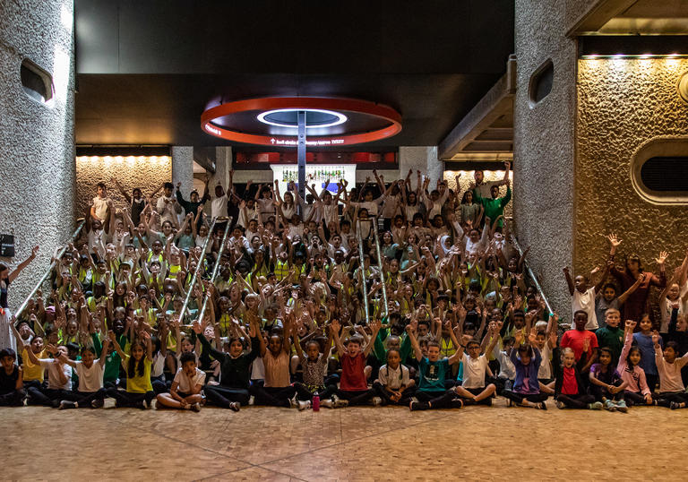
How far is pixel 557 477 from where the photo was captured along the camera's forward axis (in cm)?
510

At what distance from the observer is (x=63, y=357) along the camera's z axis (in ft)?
26.8

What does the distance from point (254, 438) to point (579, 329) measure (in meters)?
4.57

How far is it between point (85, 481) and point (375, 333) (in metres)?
4.04

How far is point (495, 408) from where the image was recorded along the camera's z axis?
791cm

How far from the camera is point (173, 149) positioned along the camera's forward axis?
19453 millimetres

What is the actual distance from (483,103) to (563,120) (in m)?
4.26

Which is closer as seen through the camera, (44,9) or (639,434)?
(639,434)

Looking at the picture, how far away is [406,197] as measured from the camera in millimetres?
13133

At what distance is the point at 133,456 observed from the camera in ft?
18.7

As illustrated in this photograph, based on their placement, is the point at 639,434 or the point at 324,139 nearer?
the point at 639,434

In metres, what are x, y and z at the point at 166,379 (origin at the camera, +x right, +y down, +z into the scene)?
(-2.41, 1.87, 8.80)

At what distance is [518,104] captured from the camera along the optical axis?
39.2ft

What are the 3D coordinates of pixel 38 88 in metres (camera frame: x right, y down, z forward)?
(-5.40, -2.70, 11.48)

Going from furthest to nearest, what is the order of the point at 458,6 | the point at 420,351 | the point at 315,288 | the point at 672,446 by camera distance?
the point at 458,6 → the point at 315,288 → the point at 420,351 → the point at 672,446

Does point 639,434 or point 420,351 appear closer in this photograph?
point 639,434

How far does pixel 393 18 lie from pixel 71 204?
23.5 feet

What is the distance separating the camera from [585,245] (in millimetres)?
9633

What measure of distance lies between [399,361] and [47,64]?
26.4 feet

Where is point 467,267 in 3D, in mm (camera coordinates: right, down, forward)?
(1985, 426, 10477)

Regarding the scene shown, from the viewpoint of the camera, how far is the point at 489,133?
16656mm

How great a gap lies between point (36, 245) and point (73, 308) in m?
2.15

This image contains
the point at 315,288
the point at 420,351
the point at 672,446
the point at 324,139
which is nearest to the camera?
the point at 672,446
